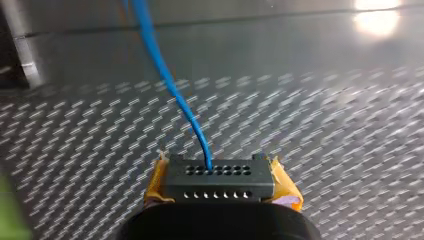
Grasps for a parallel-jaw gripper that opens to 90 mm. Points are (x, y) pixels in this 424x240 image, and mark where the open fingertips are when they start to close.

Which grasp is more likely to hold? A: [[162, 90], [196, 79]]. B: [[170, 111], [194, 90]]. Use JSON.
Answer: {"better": "B", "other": "slips"}

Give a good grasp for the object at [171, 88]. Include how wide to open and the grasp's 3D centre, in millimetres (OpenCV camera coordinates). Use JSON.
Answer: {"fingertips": [[164, 103], [197, 91]], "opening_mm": 35, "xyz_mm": [-32, -30, 290]}

